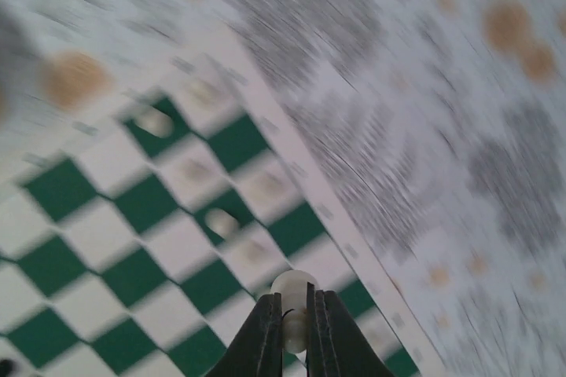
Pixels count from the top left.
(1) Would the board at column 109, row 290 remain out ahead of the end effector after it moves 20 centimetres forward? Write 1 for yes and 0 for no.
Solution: 0
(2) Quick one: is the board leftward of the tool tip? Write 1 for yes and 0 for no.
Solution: 1
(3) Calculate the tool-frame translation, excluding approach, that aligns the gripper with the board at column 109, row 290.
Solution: 13.1 centimetres to the left, then 8.9 centimetres down
